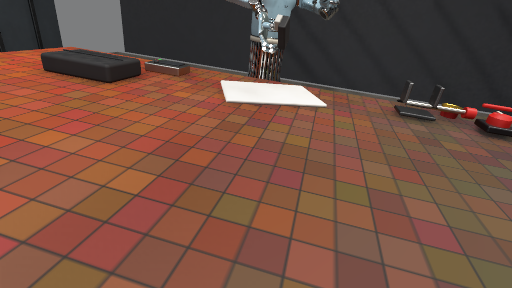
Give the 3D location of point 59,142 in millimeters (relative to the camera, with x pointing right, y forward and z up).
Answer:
(-516, 696, 4)

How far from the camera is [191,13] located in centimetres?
628.1

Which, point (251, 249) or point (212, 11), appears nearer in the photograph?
point (251, 249)

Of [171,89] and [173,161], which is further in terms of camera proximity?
[171,89]

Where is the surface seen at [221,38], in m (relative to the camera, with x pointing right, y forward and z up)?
(-0.824, 6.332, 2.521)

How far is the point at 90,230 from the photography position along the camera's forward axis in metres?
0.45

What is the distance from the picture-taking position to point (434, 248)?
500 millimetres

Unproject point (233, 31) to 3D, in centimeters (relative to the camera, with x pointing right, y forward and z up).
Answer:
(-52.6, 619.7, 263.0)

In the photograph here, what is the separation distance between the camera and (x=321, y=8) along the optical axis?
162.8cm

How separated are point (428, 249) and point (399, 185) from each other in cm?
22.3

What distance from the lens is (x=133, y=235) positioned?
448mm

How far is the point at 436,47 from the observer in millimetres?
5307

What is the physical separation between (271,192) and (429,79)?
6.30 meters

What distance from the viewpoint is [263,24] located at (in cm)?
126.1

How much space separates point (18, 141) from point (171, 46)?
6721mm

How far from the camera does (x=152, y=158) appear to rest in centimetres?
67.7

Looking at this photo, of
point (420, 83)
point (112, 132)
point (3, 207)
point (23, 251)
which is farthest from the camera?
point (420, 83)

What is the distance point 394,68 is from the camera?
5.64m

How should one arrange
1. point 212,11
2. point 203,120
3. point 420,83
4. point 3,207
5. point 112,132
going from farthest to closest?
point 212,11, point 420,83, point 203,120, point 112,132, point 3,207

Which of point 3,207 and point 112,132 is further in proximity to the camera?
point 112,132

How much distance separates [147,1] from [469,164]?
7.39 m

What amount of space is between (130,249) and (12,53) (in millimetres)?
1806

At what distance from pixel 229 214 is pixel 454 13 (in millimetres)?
6453
